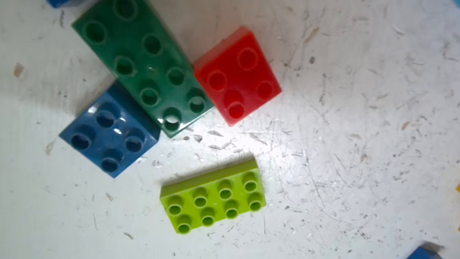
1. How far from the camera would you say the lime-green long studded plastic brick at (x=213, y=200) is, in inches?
6.2 in.
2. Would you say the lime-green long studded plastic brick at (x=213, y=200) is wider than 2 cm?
Yes.
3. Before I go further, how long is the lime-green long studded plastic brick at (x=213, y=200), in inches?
2.4 in.
